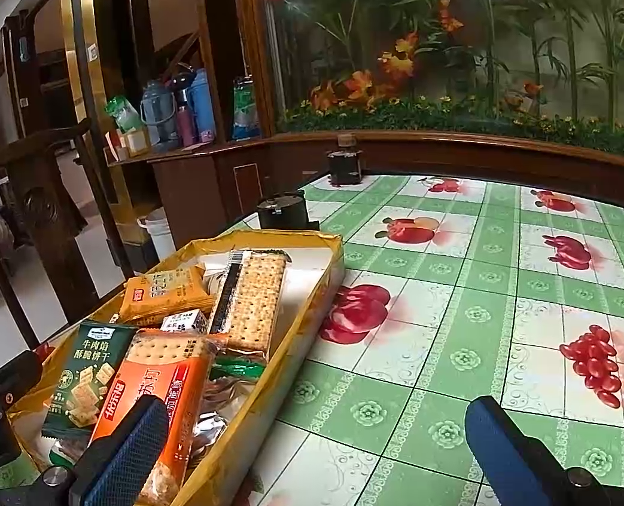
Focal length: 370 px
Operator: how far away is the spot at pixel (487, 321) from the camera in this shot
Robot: 27.9 cm.
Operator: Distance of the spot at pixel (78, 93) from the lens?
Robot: 180.6 cm.
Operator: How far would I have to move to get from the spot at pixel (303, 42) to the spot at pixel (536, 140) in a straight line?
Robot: 96.5 cm.
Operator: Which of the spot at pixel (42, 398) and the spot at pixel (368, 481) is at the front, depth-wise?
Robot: The spot at pixel (368, 481).
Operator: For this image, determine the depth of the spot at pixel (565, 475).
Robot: 5.8 cm.
